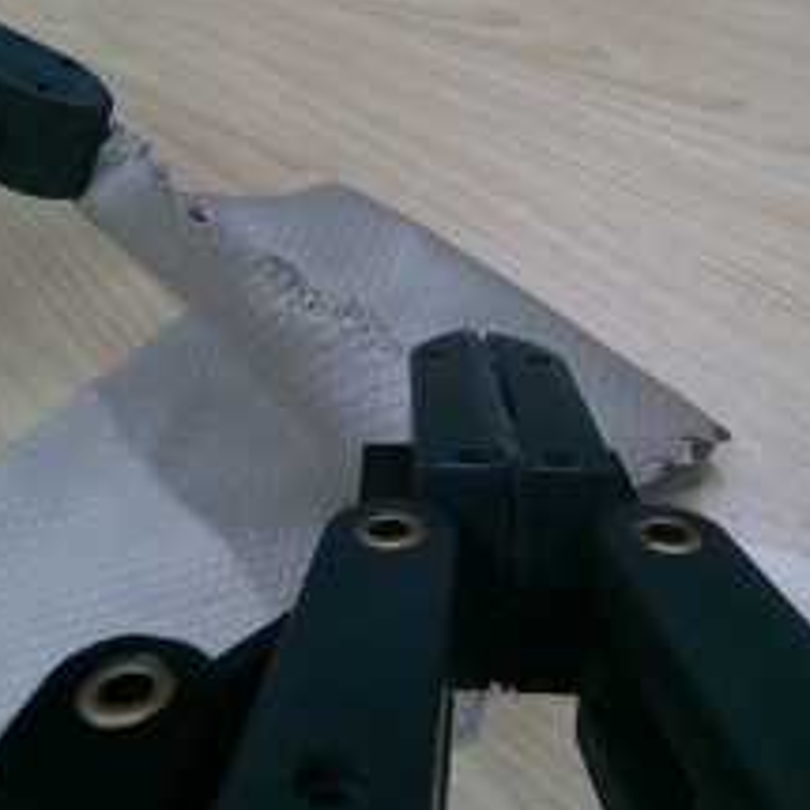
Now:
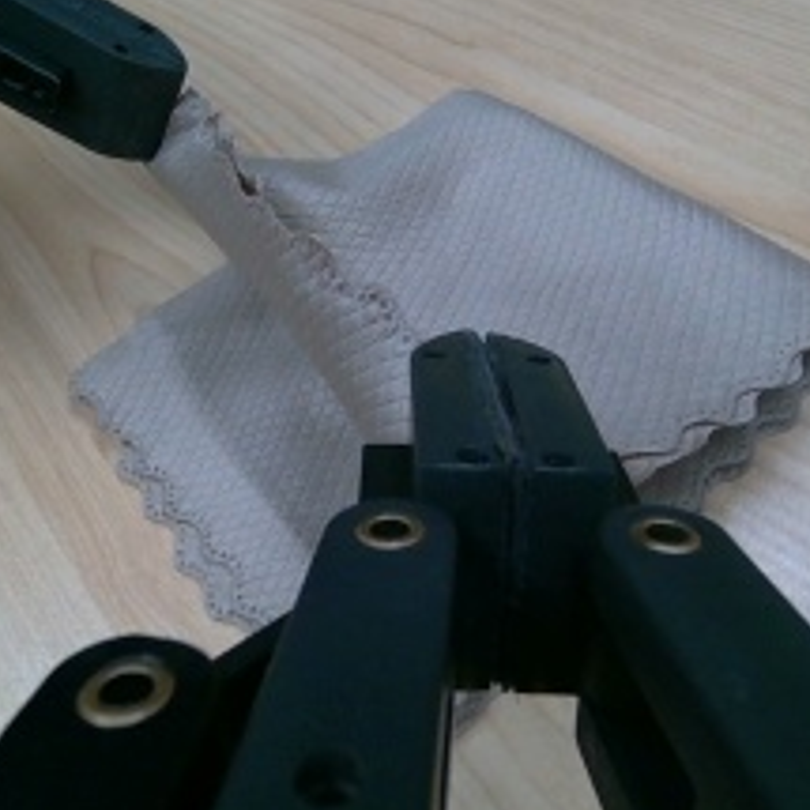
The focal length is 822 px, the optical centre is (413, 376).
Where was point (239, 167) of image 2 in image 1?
moved
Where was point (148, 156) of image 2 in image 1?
moved
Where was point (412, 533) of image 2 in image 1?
on the gripper
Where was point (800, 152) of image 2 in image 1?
[609, 304]
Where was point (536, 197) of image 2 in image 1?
hidden
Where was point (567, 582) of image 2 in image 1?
on the gripper
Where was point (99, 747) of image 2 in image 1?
on the gripper
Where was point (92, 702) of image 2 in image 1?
on the gripper
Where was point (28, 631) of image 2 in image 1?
out of view
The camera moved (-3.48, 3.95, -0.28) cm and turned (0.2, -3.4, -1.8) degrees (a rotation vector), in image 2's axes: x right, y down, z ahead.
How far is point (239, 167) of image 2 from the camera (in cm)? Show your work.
Same point in image 1: it moved, so can't triangulate
Estimated depth ≈ 16.6 cm
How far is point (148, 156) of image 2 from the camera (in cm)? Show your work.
Same point in image 1: it moved, so can't triangulate
Estimated depth ≈ 17.0 cm
